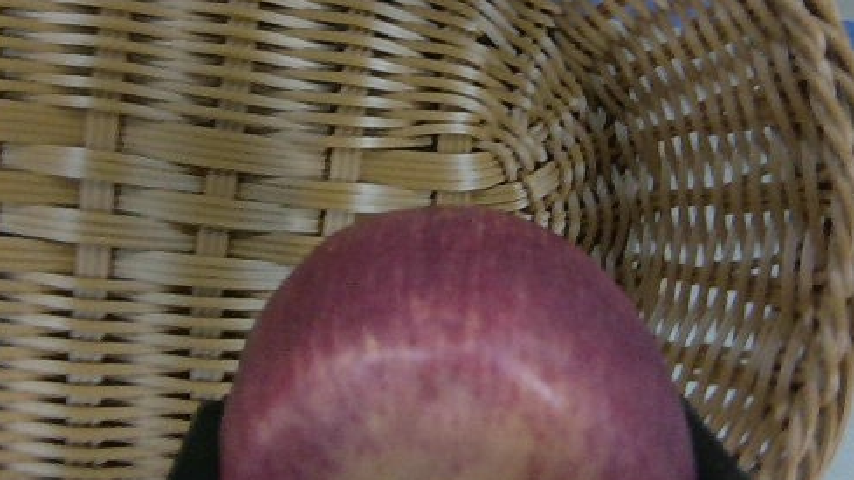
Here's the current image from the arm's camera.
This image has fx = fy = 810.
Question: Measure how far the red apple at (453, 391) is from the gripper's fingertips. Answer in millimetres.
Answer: Looks like 57 mm.

